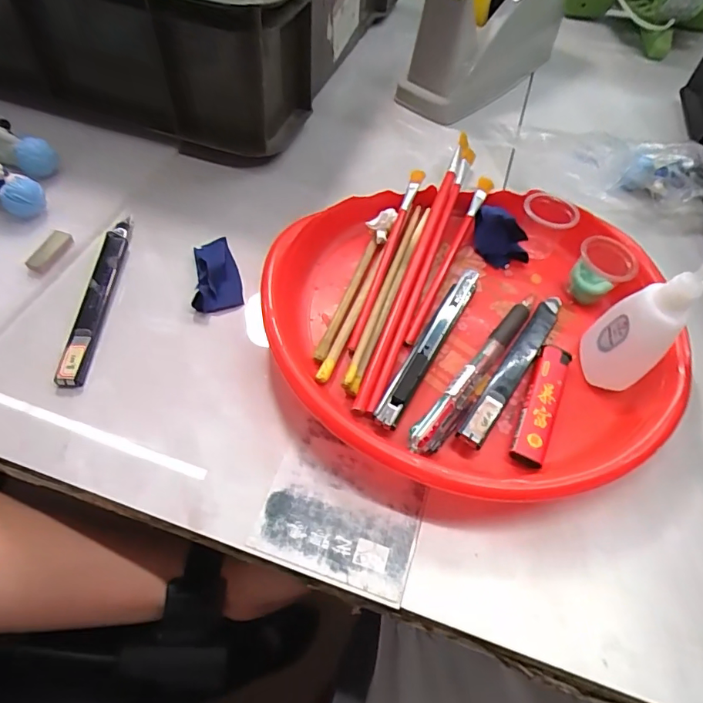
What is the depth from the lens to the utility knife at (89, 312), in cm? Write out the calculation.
Edges: (128, 218), (66, 388)
Actual span across the view ≈ 11.9 cm
Apparent span = √((128 - 66)² + (388 - 218)²) = 181 px
Focal length ≈ 480 px
Distance from the camera = focal length × actual span / apparent span = 480 × 11.9 / 181 = 31.6 cm
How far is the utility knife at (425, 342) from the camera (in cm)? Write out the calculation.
Edges: (472, 270), (381, 424)
Actual span across the view ≈ 11.3 cm
Apparent span = √((472 - 381)² + (424 - 270)²) = 179 px
Distance from the camera = focal length × actual span / apparent span = 480 × 11.3 / 179 = 30.3 cm
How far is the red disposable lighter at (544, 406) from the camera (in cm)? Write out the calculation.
Edges: (557, 346), (524, 463)
Actual span across the view ≈ 7.1 cm
Apparent span = √((557 - 524)² + (463 - 346)²) = 122 px
Distance from the camera = focal length × actual span / apparent span = 480 × 7.1 / 122 = 27.9 cm
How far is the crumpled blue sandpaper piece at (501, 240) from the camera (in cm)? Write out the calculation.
Edges: (499, 206), (499, 268)
Actual span across the view ≈ 4.5 cm
Apparent span = 268 - 206 = 62 px
Distance from the camera = focal length × actual span / apparent span = 480 × 4.5 / 62 = 34.8 cm
